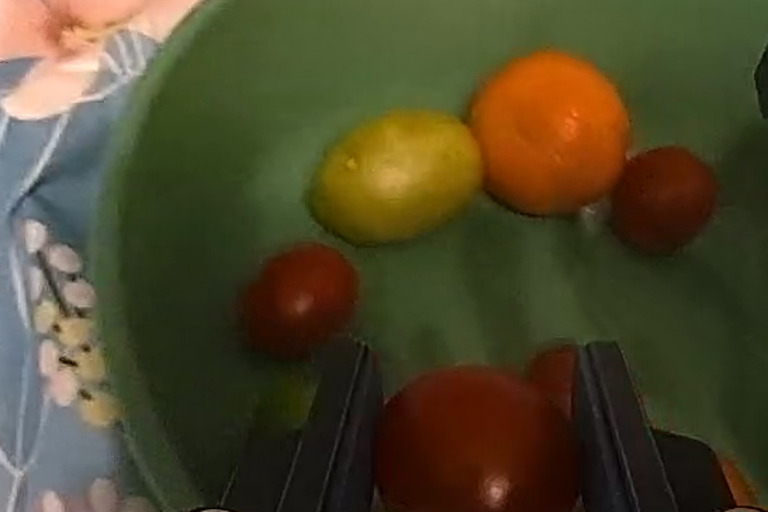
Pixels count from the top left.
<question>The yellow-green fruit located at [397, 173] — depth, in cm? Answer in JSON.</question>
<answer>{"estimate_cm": 21.7}</answer>
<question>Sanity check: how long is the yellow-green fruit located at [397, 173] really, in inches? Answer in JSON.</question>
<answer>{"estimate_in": 1.8}</answer>
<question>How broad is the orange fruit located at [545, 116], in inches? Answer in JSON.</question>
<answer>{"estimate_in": 1.6}</answer>
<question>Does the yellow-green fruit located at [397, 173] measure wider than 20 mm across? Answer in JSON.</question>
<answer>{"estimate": true}</answer>
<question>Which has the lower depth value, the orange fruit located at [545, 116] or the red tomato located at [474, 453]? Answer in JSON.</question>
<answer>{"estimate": "red tomato"}</answer>
